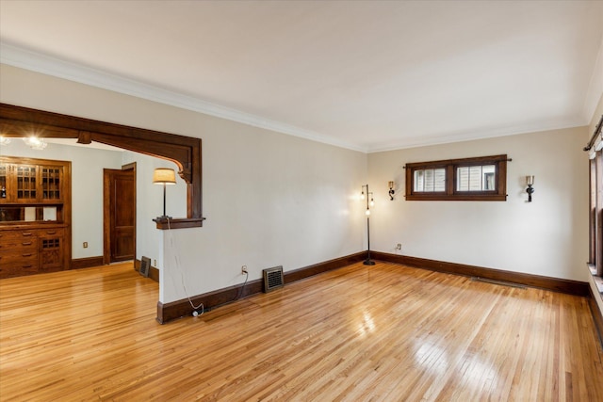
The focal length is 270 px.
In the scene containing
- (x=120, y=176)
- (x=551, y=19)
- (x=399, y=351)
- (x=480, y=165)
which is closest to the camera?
(x=551, y=19)

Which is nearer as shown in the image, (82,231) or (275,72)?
(275,72)

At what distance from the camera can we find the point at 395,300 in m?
3.94

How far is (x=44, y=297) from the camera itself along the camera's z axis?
4.04 metres

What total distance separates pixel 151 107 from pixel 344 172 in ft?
12.7

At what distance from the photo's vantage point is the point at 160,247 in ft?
10.8

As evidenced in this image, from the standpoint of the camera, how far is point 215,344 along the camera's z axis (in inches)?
109

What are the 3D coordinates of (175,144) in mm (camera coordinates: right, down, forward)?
(-1532, -689, 3332)

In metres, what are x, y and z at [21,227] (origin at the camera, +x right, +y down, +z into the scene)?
(-5.38, 0.51, 5.25)

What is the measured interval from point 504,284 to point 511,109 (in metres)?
2.86

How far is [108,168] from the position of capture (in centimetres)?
627

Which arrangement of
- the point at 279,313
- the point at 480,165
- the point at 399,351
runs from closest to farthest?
the point at 399,351 < the point at 279,313 < the point at 480,165

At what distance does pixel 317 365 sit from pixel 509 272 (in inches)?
164

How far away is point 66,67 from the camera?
2559 millimetres

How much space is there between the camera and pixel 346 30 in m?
2.02

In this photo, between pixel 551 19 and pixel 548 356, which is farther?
pixel 548 356

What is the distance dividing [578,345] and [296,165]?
4.14 m

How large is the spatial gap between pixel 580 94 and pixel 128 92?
205 inches

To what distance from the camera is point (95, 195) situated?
611 cm

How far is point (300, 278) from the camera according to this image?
489 centimetres

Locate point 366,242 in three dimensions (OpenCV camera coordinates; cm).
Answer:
(155, 99, 656)

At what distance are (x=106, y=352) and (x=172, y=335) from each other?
579mm

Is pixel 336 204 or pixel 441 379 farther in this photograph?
pixel 336 204
